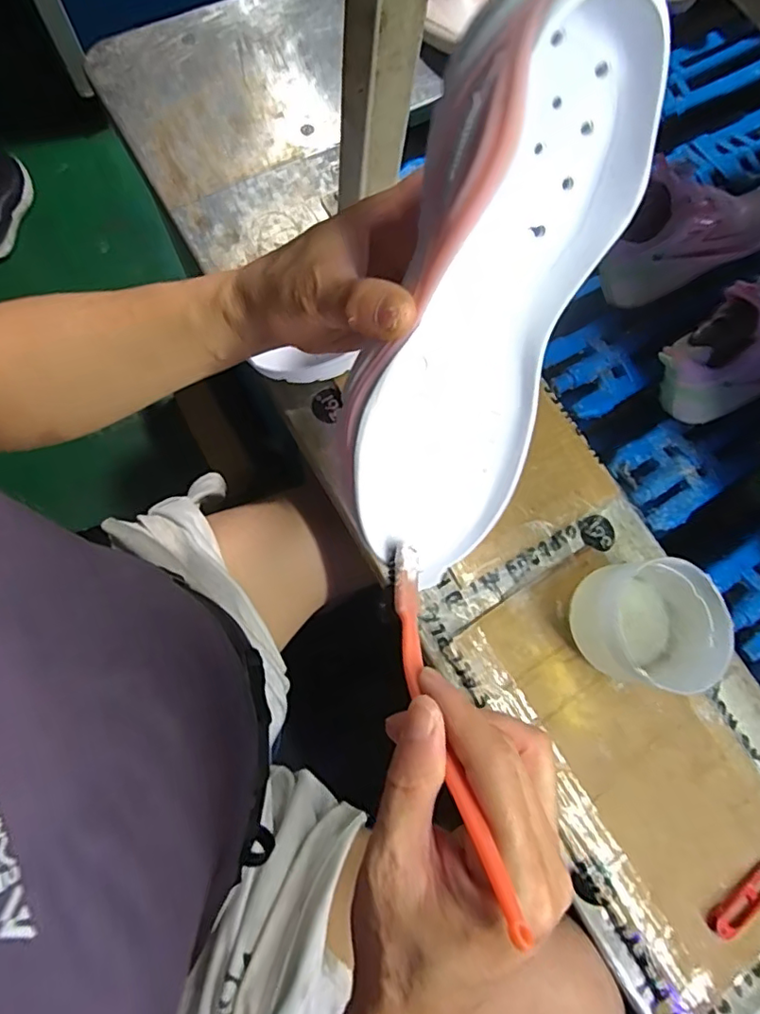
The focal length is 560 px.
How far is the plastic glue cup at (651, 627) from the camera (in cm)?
44.0
